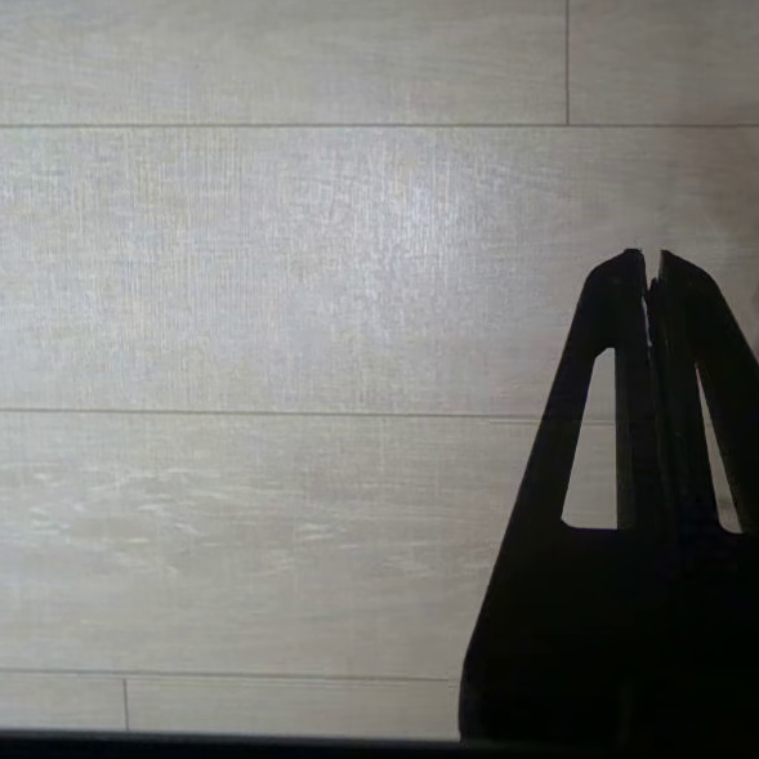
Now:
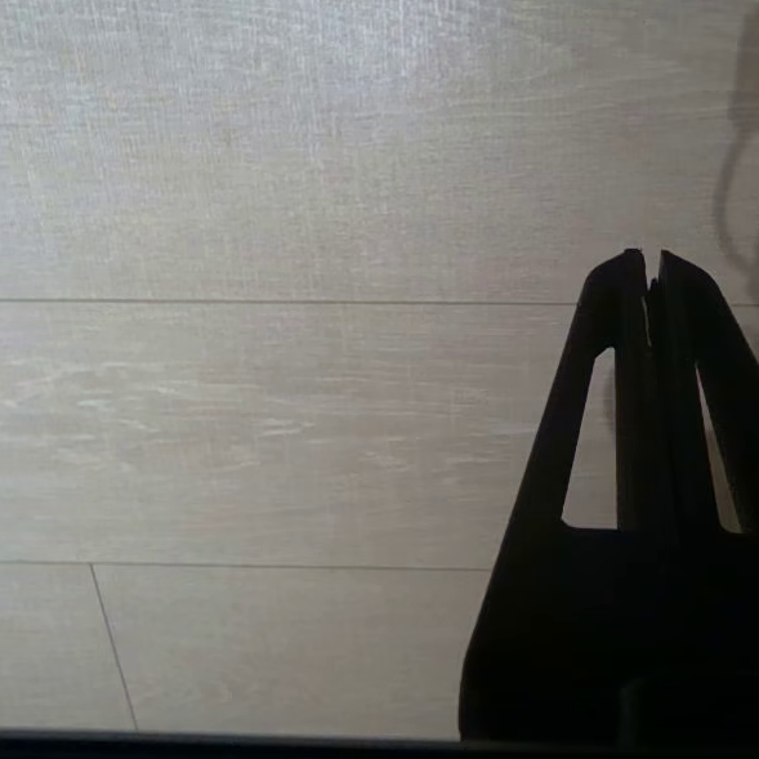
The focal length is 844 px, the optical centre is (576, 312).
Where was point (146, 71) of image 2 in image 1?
[242, 220]
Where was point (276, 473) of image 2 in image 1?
[309, 577]
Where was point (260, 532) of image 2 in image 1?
[288, 639]
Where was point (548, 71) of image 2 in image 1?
[562, 221]
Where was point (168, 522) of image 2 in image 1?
[203, 628]
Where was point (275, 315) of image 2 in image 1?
[324, 425]
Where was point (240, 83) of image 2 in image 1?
[316, 229]
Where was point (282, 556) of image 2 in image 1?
[306, 664]
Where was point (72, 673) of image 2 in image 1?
out of view
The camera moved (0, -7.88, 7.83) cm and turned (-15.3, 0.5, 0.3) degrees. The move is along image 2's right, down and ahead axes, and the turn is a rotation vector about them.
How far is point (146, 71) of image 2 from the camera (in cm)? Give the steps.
Match in image 1: (242, 220)
Lens distortion: small
With the camera's turn undone = (242, 220) rotated by (15.3, -0.5, -0.3) degrees = (209, -20)
Disparity in y = -20 - 71 = -91 px
Pixels from centre = -20 - 312 = -332 px
Depth = (focal length * move down - pixels from centre * move ahead) / disparity = (844 * (-7.88) - (-332) * 7.83) / (-91) = (-6650.72 - (-2599.56)) / (-91) = -4051.16 / (-91) = 44.5 cm
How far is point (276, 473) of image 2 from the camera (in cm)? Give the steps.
Match in image 1: (309, 577)
Lens distortion: small
With the camera's turn undone = (309, 577) rotated by (15.3, -0.5, -0.3) degrees = (314, 345)
Disparity in y = 345 - 473 = -128 px
Pixels from centre = 345 - 312 = 33 px
Depth = (focal length * move down - pixels from centre * move ahead) / disparity = (844 * (-7.88) - 33 * 7.83) / (-128) = (-6650.72 - 258.39) / (-128) = -6909.11 / (-128) = 54.0 cm
